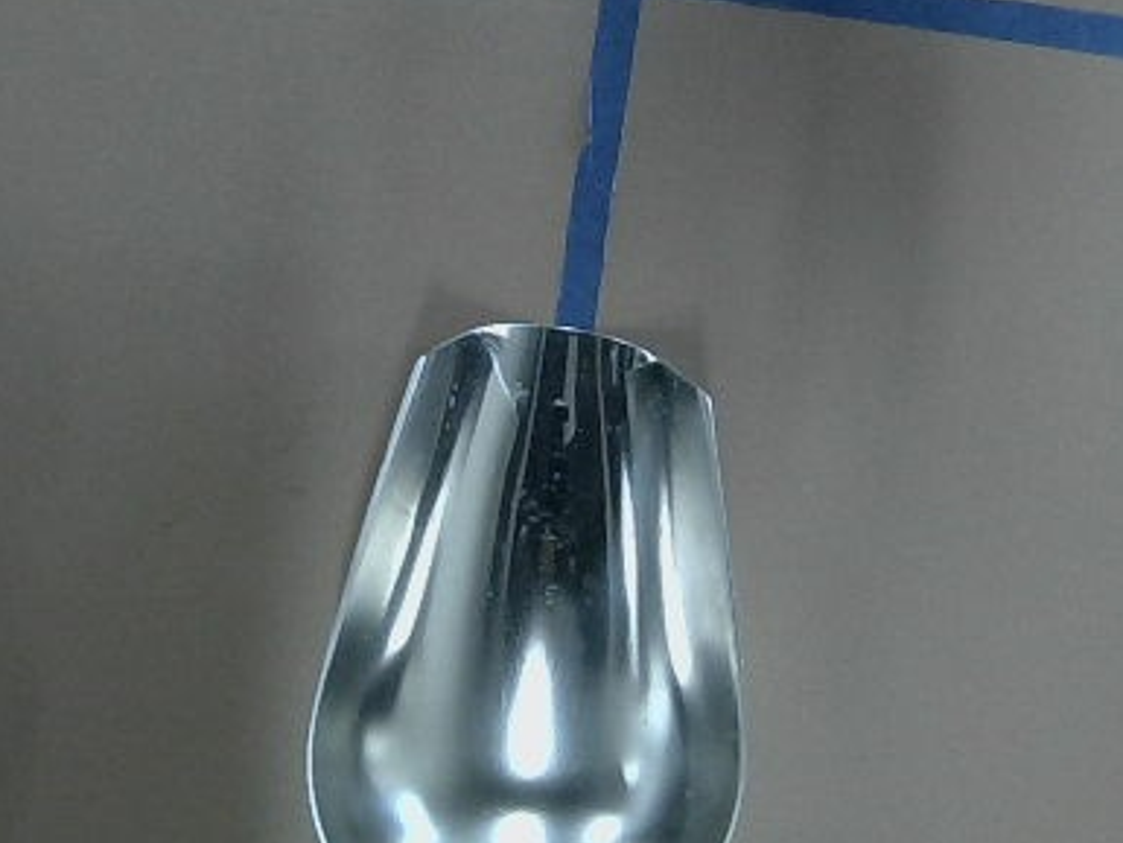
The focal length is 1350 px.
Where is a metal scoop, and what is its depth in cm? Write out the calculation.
Pixel: (529, 762)
Endpoints: (310, 736), (739, 736)
Apparent size = 739 - 310 = 429 px
Actual size ≈ 9.9 cm
Depth = focal length × actual size / apparent size = 1350 × 9.9 / 429 = 31.2 cm
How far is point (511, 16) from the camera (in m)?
0.329
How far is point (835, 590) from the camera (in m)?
0.340
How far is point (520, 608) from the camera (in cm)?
30.9
